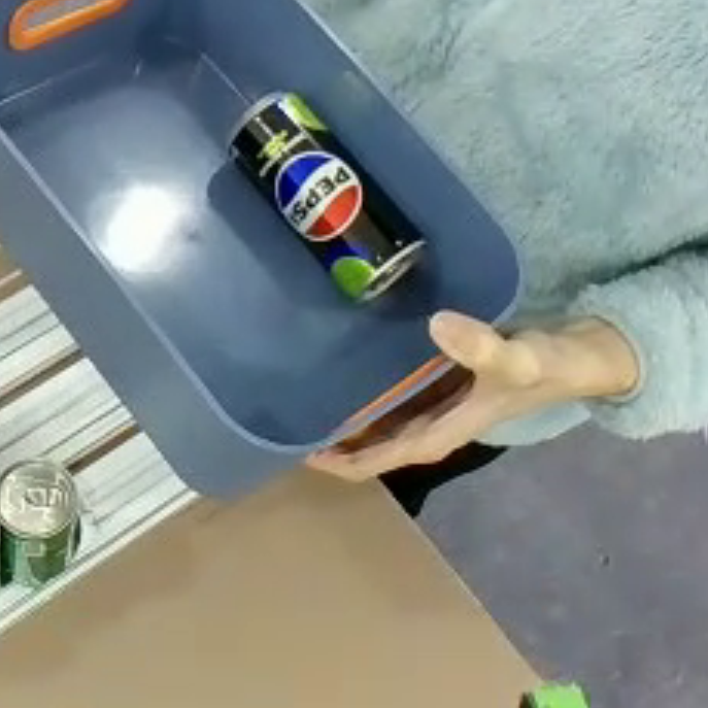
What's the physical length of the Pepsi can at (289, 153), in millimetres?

127mm

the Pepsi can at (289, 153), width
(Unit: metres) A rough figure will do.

0.05m

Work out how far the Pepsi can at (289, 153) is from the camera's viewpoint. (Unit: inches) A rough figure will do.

24in

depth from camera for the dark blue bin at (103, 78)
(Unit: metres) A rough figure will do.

0.66m

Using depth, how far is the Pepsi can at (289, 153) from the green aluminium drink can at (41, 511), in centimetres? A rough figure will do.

25cm

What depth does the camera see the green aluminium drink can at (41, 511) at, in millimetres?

658mm

